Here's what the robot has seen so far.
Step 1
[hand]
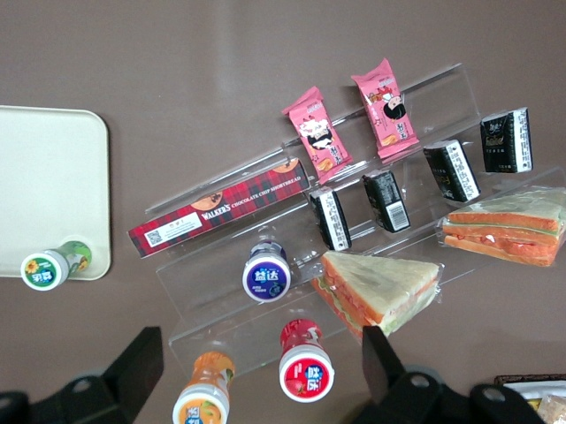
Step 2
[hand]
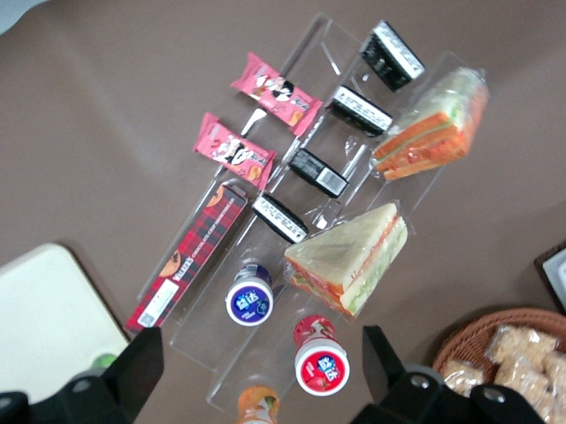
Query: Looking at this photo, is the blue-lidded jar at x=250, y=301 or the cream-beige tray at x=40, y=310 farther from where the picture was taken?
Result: the cream-beige tray
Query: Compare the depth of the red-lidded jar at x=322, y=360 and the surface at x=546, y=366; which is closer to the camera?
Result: the red-lidded jar at x=322, y=360
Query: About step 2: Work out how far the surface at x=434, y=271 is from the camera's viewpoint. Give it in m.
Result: 0.573 metres
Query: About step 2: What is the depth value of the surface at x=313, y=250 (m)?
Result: 0.371 metres
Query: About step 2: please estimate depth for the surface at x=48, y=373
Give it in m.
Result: 0.574 metres
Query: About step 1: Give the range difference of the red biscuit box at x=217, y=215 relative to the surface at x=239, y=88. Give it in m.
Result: -0.084 metres
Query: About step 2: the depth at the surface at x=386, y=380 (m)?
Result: 0.104 metres
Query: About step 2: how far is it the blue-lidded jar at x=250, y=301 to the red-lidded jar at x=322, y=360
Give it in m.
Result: 0.105 metres
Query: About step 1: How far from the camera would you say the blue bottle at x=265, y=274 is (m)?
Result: 0.384 metres
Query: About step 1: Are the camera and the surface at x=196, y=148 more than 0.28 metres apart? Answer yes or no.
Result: yes
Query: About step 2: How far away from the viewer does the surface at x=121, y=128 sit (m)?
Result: 0.530 metres
